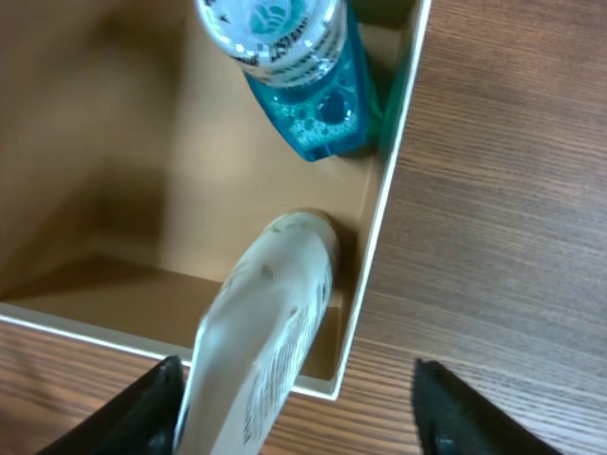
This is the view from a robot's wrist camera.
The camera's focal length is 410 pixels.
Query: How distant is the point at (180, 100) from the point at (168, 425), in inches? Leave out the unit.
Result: 9.0
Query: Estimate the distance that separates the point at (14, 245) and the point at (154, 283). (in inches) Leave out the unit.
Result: 3.1
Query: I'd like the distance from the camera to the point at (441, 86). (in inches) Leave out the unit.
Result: 9.7
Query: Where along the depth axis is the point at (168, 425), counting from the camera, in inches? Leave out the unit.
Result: 3.2
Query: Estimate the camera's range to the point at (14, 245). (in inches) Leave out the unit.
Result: 8.5
